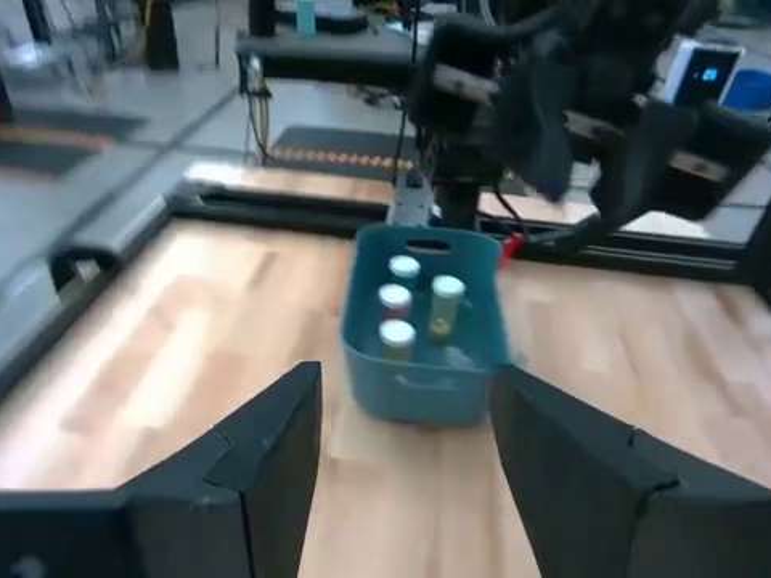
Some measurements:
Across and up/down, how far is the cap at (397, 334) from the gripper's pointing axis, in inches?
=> 0.7 in right, 4.9 in down.
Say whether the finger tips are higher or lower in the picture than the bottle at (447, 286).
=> Lower.
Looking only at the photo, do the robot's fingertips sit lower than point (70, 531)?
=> No.
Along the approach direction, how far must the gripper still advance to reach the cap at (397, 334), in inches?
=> Roughly 11.8 in.
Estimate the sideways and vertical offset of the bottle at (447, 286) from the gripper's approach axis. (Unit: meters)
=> 0.071 m right, 0.108 m down.
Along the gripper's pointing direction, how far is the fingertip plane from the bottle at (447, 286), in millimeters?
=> Roughly 375 mm.
